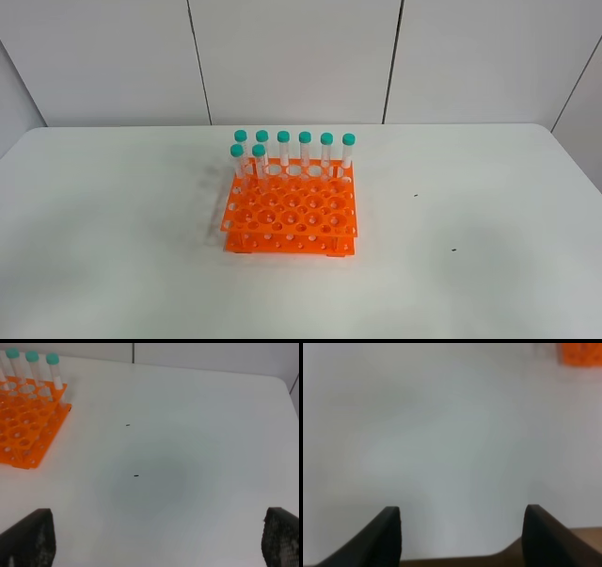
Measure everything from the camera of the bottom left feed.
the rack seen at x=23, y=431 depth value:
44.1 centimetres.
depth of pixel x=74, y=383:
61.6 centimetres.
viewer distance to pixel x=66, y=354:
68.3 centimetres.
